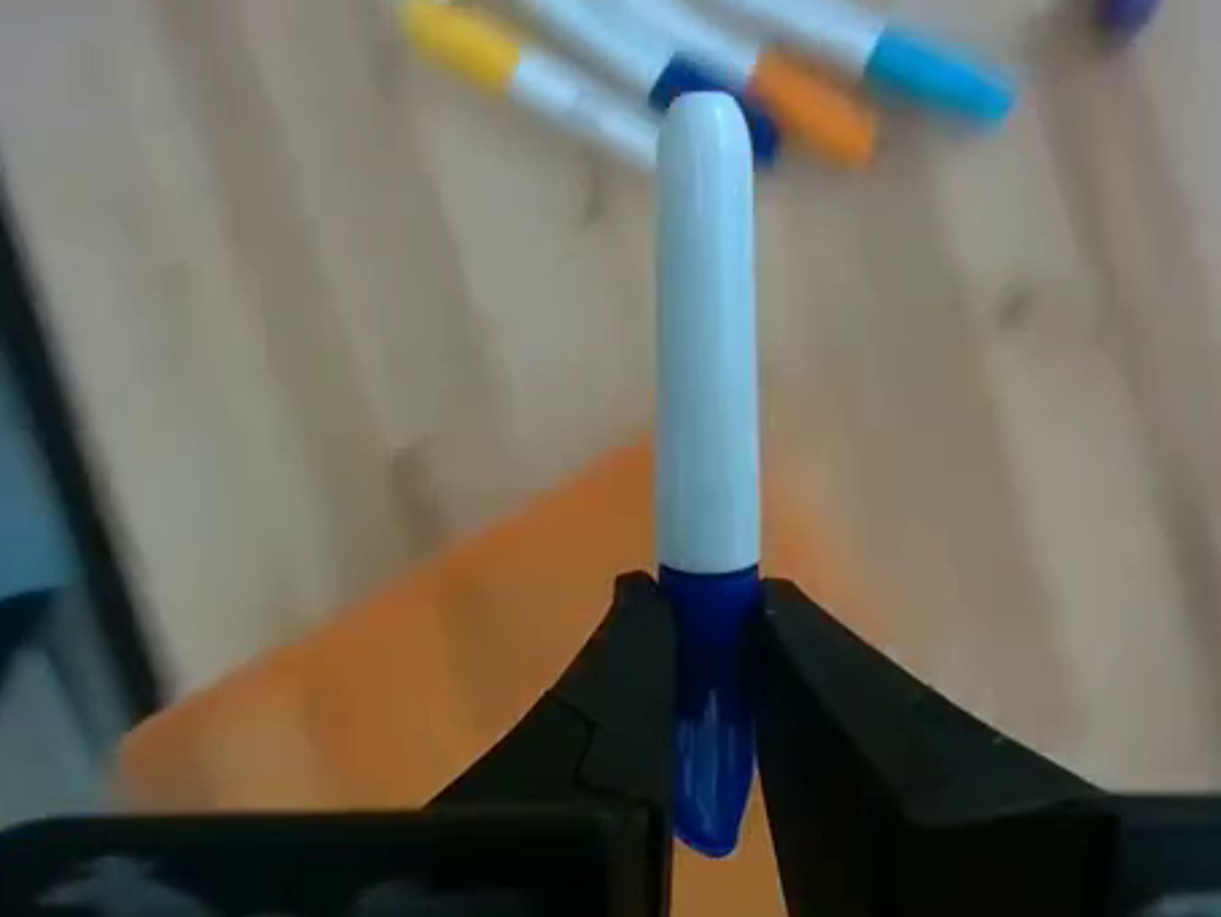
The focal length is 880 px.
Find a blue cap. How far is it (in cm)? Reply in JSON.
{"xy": [913, 68], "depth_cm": 22.4}
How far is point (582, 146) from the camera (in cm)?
24.9
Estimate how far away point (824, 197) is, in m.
0.24
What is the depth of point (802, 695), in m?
0.08
